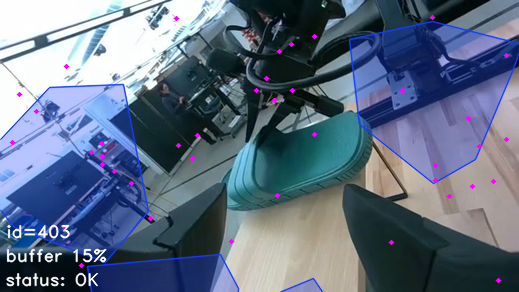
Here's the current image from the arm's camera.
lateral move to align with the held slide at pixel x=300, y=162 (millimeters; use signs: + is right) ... 39
